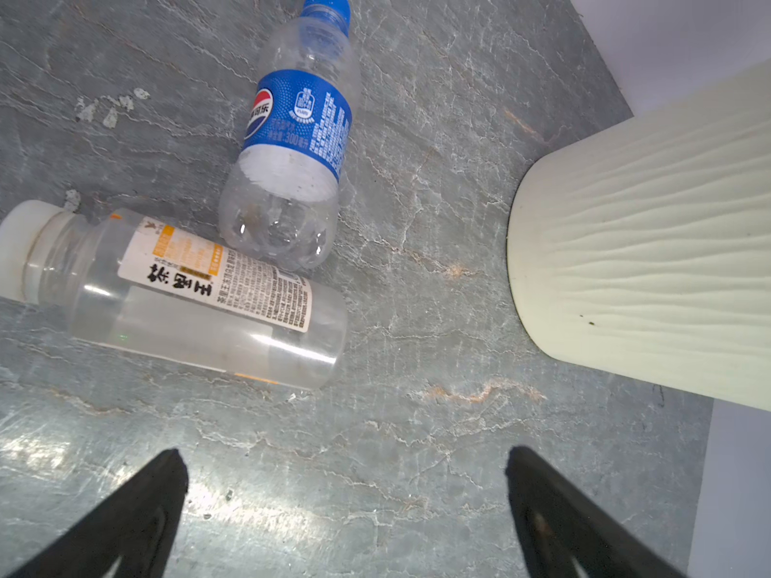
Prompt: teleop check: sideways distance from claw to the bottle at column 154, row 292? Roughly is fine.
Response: 7 centimetres to the left

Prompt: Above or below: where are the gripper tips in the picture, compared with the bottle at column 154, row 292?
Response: below

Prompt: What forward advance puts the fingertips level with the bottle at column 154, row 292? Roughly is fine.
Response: 6 centimetres

